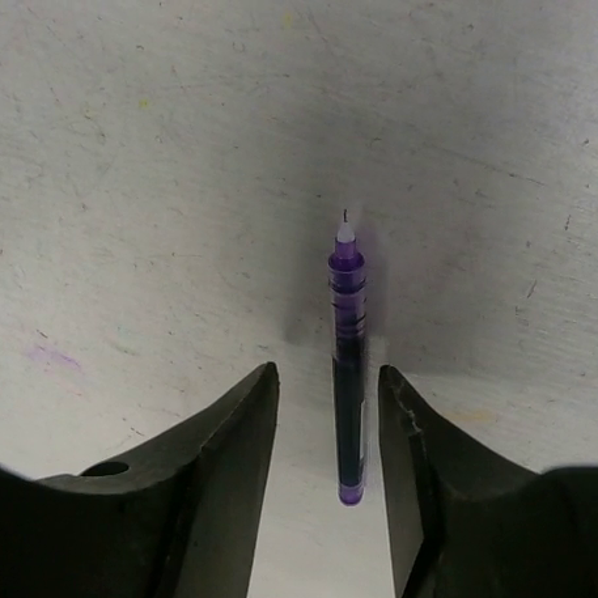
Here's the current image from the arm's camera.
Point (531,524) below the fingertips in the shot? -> yes
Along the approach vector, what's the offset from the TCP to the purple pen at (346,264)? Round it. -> 1cm
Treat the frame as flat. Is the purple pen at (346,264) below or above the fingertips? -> above
